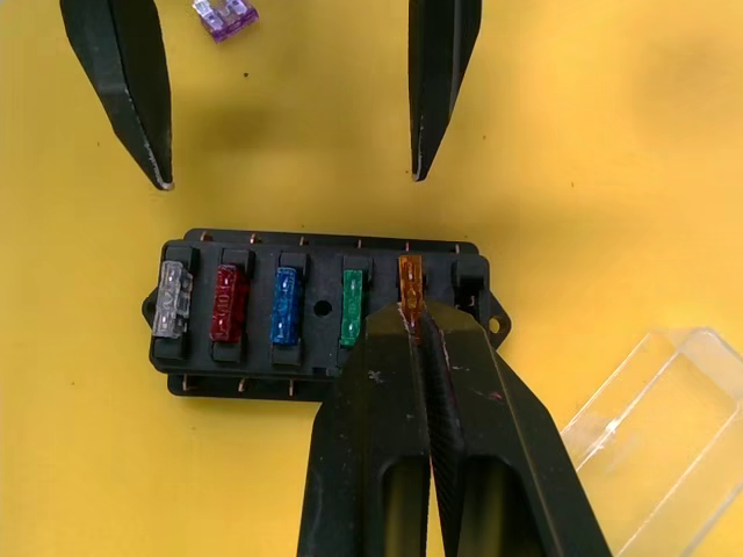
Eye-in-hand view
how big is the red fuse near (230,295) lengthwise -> 19mm
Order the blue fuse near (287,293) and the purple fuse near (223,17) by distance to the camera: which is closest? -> the blue fuse
